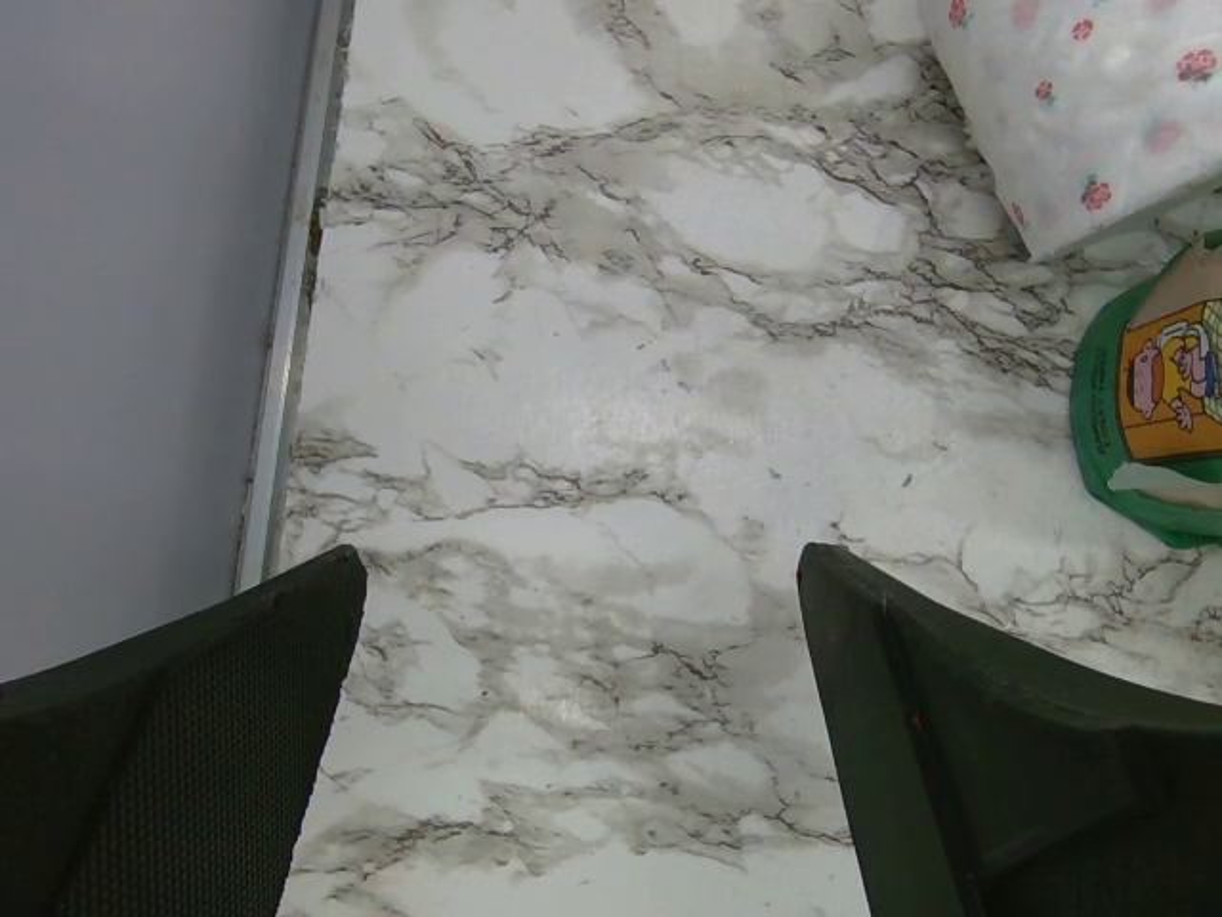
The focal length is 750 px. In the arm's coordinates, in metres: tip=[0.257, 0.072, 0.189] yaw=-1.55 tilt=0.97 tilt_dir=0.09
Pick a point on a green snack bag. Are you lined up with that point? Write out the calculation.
Green snack bag: pixel (1148, 367)
Where the gripper would land if lowered straight down: (639, 549)
Error right in the image ≈ 0.179 m
Error up in the image ≈ 0.061 m
Image right, in the arm's axes = (cos(yaw), sin(yaw)) = (cos(-1.55), sin(-1.55)) = (0.021, -1.000)
Image up, in the arm's axes = (-sin(yaw), cos(yaw)) = (1.000, 0.021)
Move = error right × image right + error up × image up = 0.179 × (0.021, -1.000) + 0.061 × (1.000, 0.021) = (0.065, -0.178) m
New position = tip + move = (0.257, 0.072) + (0.065, -0.178) = (0.322, -0.106) m
Distance to move = √(0.065² + (-0.178)²) = 0.189 m
Lined up (within 0.02 m)? 0.189 ≥ 0.02, so no
